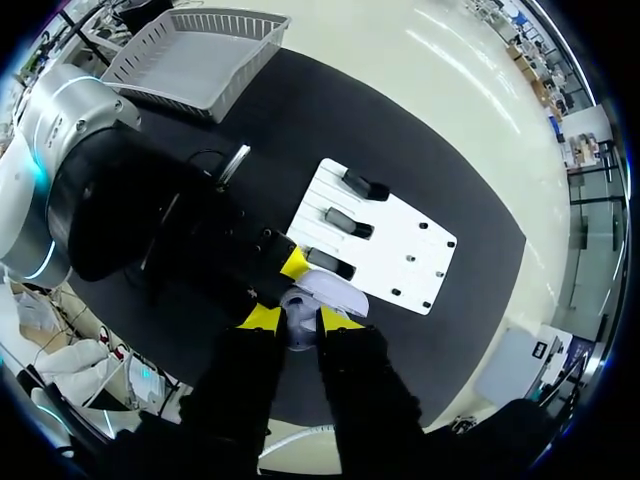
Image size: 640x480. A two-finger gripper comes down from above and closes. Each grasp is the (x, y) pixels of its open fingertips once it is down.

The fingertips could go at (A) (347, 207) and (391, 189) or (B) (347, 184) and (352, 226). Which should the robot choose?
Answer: A

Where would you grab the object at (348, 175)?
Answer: [[358, 206], [373, 176]]

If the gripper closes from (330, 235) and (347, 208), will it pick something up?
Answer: Yes

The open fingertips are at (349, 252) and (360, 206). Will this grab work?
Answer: Yes

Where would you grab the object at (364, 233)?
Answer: [[337, 237], [349, 211]]

